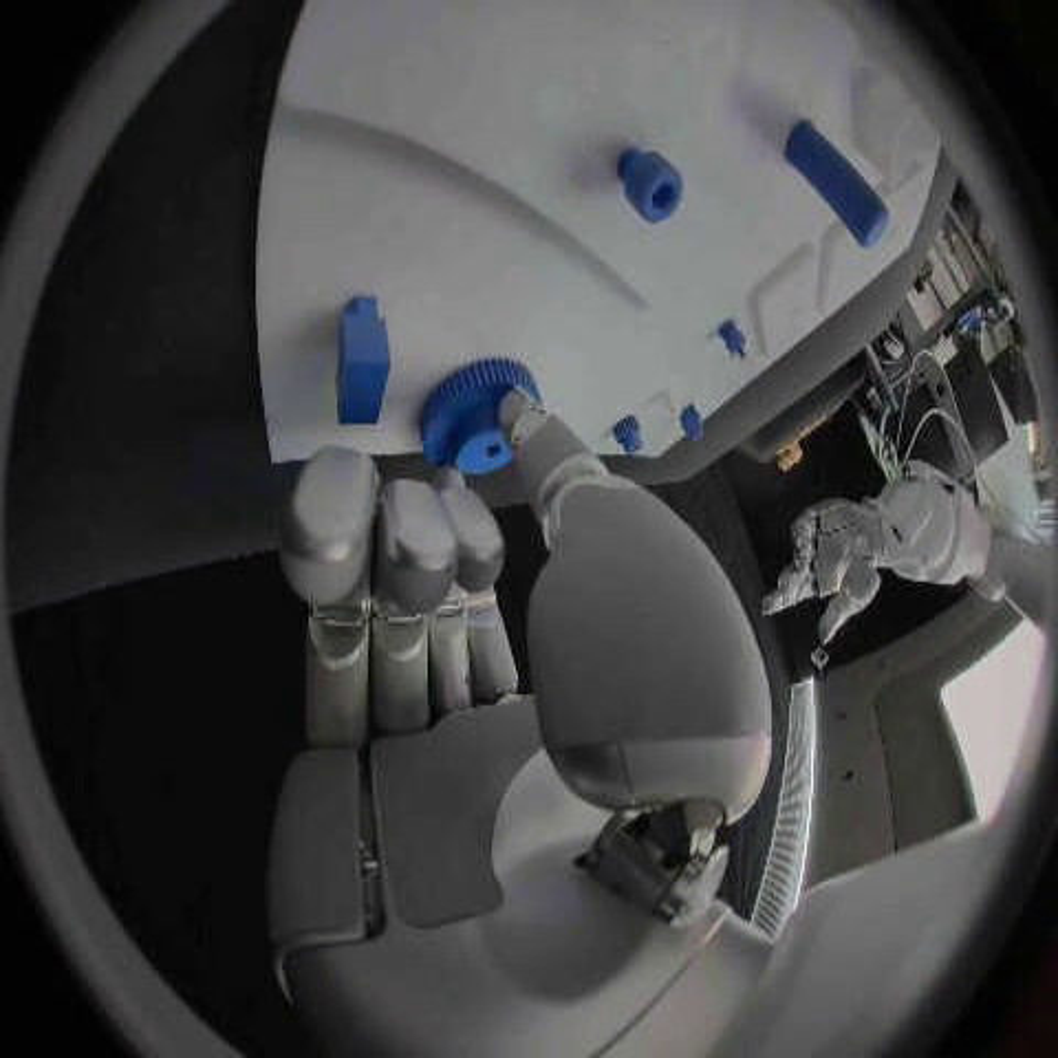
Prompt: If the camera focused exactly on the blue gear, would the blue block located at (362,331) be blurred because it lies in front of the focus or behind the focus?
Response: in front of the focus

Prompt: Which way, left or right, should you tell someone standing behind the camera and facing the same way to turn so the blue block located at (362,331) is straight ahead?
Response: left

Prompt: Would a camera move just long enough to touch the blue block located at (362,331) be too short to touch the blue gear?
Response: yes

